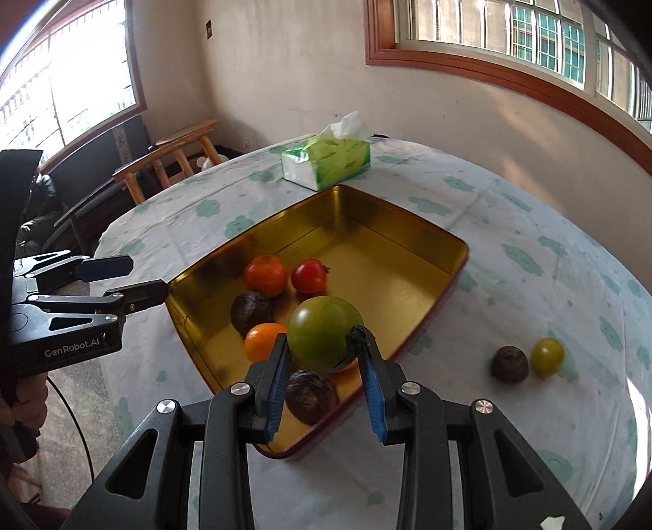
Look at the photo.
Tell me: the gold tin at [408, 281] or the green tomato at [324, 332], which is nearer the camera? green tomato
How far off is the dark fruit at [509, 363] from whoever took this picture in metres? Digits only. 0.154
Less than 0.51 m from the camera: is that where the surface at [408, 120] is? nope
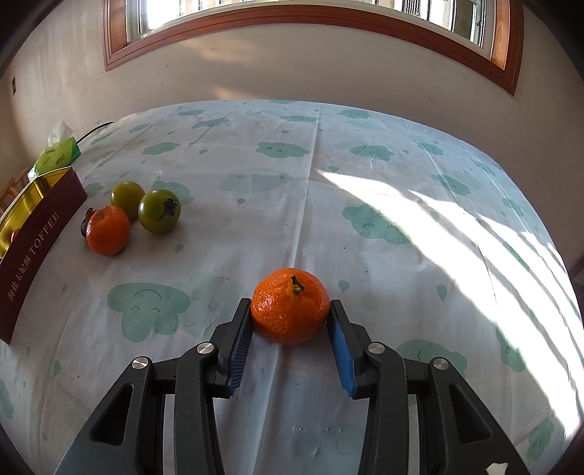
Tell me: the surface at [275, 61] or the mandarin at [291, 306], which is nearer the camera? mandarin at [291, 306]
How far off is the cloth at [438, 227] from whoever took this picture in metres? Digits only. 0.178
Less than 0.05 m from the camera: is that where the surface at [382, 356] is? nope
